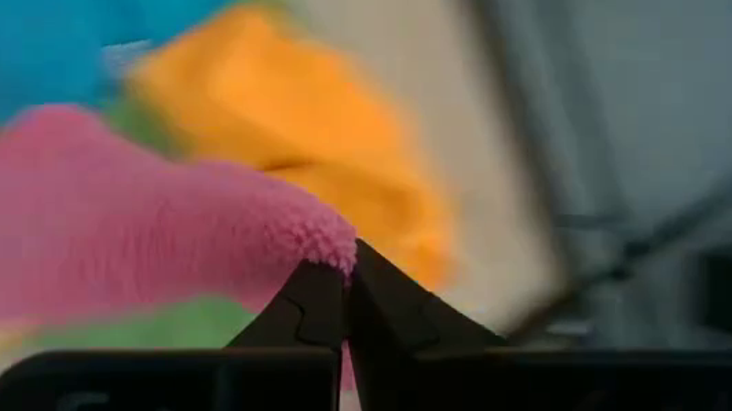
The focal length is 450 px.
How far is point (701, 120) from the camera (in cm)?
152.6
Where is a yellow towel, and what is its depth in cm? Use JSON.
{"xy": [270, 105], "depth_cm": 28.6}
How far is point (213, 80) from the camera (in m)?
0.276
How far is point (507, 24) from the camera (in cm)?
38.2
